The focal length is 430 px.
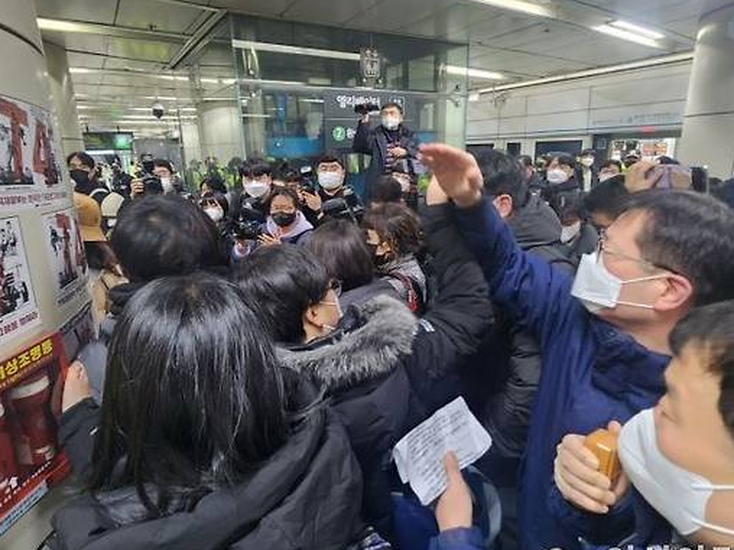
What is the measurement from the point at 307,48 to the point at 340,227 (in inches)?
240

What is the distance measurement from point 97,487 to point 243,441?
30cm

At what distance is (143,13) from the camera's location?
544 cm

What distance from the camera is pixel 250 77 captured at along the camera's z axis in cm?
624

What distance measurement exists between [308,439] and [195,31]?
24.1ft

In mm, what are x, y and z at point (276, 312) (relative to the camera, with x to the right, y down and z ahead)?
(-258, 103, 1212)

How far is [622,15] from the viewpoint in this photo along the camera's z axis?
6.13m

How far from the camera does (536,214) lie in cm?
214

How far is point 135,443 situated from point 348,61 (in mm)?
7572

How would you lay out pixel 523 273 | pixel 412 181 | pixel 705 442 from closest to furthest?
pixel 705 442, pixel 523 273, pixel 412 181

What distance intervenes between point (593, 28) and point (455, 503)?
8.09m

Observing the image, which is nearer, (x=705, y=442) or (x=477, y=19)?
(x=705, y=442)

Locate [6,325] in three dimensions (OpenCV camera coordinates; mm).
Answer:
(-877, 120, 1019)

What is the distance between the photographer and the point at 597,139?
38.3 feet

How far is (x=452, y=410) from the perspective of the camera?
1.21m

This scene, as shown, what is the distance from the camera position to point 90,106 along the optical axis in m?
14.0

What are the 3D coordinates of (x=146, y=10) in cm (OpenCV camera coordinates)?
(-292, -351, 534)

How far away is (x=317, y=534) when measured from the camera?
73 cm

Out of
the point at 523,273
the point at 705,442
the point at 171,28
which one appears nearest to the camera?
the point at 705,442

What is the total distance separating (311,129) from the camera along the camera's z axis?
705 cm

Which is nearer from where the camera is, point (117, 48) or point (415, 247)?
point (415, 247)

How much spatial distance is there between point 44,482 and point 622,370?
1565 mm

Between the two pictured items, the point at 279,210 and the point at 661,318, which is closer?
the point at 661,318
